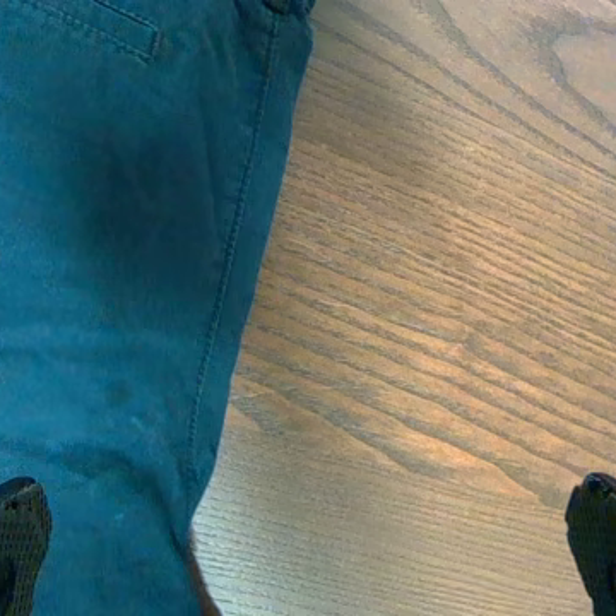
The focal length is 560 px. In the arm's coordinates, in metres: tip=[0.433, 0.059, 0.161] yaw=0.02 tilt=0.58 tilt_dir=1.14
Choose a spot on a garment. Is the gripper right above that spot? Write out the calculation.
Garment: pixel (23, 148)
Where the gripper would land: (209, 404)
Offset right in the image ≈ -0.070 m
Offset up in the image ≈ 0.093 m
Image right, in the arm's axes = (cos(yaw), sin(yaw)) = (cos(0.02), sin(0.02)) = (1.000, 0.020)
Image up, in the arm's axes = (-sin(yaw), cos(yaw)) = (-0.020, 1.000)
Move = offset right * image right + offset up * image up = -0.070 * (1.000, 0.020) + 0.093 * (-0.020, 1.000) = (-0.072, 0.092) m
New position = tip + move = (0.433, 0.059) + (-0.072, 0.092) = (0.361, 0.151) m
Distance to move = sqrt((-0.072)^2 + 0.092^2) = 0.117 m
Lined up (within 0.02 m)? 0.117 >= 0.02, so no
